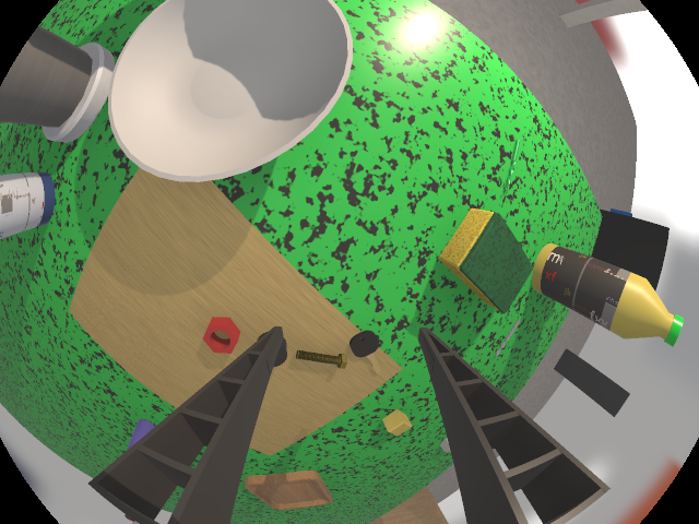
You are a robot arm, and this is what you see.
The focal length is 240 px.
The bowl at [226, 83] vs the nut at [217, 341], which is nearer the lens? The bowl.
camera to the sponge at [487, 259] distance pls About 17.3cm.
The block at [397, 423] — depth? About 23.6cm.
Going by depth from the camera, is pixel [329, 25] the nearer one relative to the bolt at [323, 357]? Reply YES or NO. YES.
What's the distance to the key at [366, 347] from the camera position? About 20.6cm.
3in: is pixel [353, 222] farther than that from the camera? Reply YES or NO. YES.
